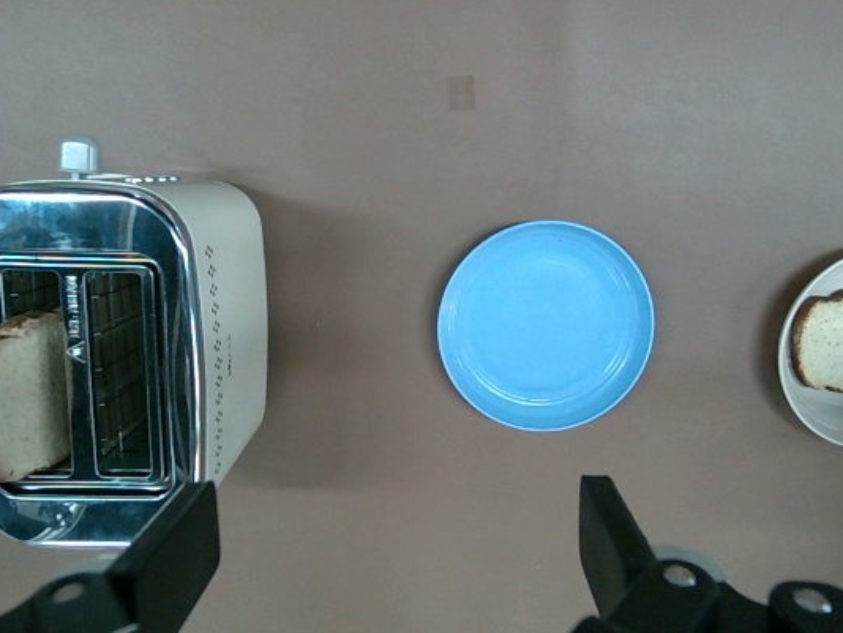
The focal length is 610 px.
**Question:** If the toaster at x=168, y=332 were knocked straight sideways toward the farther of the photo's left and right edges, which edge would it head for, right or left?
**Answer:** right

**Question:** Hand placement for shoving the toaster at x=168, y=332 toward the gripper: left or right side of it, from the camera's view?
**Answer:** left

